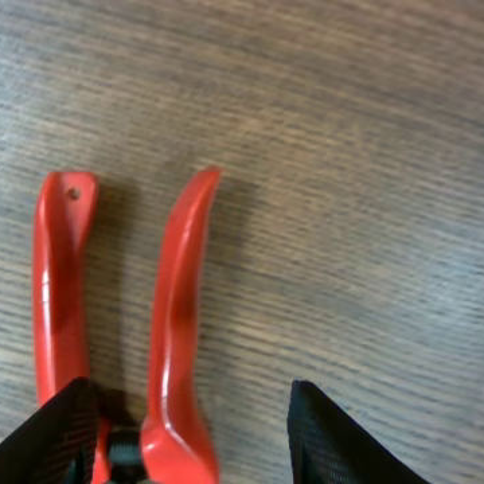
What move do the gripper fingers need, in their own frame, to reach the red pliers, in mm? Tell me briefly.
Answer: Looks like 4 mm left, 35 mm down and 14 mm forward.
